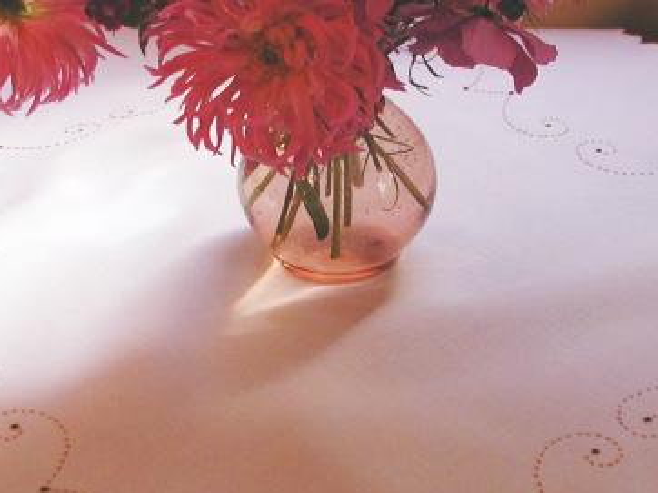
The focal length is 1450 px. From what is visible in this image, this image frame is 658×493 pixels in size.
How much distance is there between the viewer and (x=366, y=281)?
111 cm

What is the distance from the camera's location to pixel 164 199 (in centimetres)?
123

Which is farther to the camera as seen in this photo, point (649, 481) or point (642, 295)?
point (642, 295)

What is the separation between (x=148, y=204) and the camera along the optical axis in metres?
1.22

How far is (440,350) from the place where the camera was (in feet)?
3.40

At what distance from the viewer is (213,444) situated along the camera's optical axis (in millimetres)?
952

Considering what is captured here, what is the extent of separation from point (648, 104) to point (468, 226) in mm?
299

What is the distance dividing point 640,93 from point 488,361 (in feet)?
1.59

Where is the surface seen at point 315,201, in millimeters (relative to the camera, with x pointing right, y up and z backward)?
(-10, 33, -1065)

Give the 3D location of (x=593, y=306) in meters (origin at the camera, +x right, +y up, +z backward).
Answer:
(0.20, -0.05, -1.09)

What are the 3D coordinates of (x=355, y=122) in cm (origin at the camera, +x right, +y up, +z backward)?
(2, 7, -87)

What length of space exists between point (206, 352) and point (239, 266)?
11 cm

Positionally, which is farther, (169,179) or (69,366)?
(169,179)

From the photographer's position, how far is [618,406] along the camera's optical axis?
38.6 inches

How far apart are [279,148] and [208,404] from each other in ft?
0.59

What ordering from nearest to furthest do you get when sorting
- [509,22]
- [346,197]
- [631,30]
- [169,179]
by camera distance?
[509,22]
[346,197]
[169,179]
[631,30]

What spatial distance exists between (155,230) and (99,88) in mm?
287

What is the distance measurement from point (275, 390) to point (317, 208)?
0.48 feet

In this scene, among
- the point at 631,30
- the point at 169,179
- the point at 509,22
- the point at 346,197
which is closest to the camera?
the point at 509,22

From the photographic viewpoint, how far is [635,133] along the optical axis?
1.33 metres

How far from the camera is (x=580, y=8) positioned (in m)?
1.64

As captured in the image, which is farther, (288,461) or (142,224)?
(142,224)

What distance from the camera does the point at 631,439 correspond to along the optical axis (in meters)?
0.95
